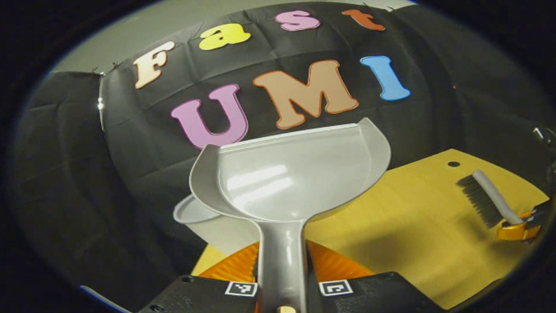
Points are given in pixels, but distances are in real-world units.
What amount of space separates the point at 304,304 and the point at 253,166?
0.155 metres

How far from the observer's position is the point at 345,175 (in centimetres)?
16.4

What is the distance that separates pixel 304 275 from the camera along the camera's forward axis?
7.9 centimetres

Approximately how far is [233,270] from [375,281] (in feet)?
0.251

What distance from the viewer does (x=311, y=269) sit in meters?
0.083

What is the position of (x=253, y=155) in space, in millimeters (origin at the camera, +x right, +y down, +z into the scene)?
(-28, -1, 202)

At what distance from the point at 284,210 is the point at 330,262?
0.074 meters

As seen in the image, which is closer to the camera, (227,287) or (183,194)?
(227,287)

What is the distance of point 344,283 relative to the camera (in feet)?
0.197

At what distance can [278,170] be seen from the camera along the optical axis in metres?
0.185

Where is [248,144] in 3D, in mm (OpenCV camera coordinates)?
(-34, -16, 213)

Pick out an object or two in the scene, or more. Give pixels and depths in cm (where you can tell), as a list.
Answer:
- white ribbed cup (196,215)
- grey dustpan (291,174): 18.0 cm

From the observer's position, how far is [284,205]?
0.527 ft

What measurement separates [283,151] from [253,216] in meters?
0.083

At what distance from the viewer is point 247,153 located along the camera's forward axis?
8.08 inches

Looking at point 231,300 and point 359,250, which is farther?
point 359,250

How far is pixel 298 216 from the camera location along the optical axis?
0.150 m

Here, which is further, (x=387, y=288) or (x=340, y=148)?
(x=340, y=148)
